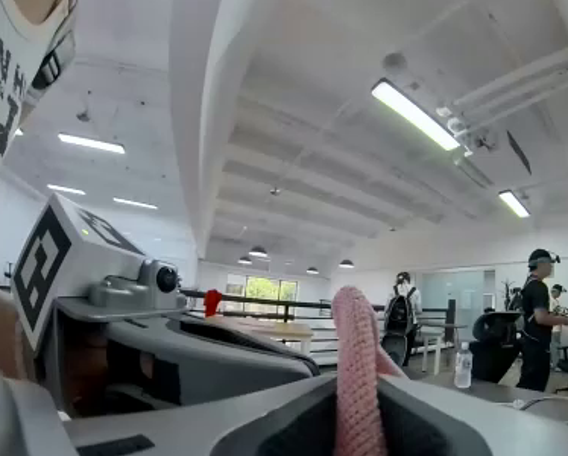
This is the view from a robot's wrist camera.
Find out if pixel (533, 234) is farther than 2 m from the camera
yep
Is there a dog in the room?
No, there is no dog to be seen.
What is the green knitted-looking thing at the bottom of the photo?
It's pink, not green; it looks like a textured strip or loop.
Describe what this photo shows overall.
This is a wide-angle view of a large white room with exposed ceiling beams and long ceiling lights. Grey gripper parts fill the foreground, with a small camera, a black-and-white marker block and a pink textured item on or near them. People in dark clothing and caps stand further back among tables and chairs.
